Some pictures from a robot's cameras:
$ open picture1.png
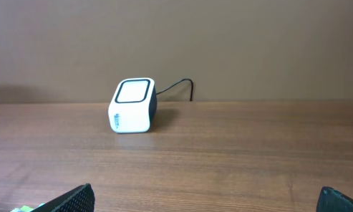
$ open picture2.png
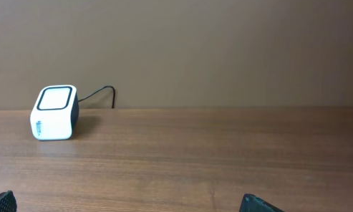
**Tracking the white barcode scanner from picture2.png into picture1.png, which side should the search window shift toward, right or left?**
right

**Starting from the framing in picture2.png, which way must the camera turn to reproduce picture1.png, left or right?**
left

